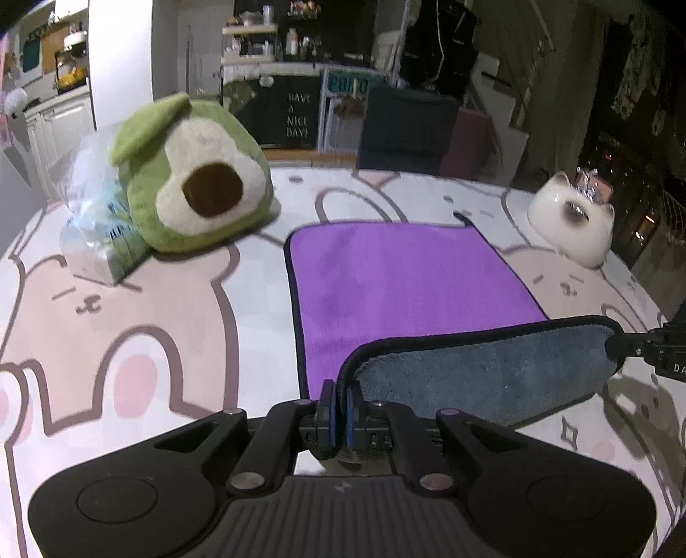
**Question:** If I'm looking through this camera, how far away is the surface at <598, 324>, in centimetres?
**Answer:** 19.3 cm

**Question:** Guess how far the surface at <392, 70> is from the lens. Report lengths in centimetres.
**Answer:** 150.3 cm

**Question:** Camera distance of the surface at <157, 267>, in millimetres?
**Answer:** 313 mm

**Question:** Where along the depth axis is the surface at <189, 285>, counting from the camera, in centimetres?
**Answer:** 30.1 cm

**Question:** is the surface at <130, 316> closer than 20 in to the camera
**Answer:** yep

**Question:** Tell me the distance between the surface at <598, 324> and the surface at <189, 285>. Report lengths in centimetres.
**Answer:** 37.6 cm

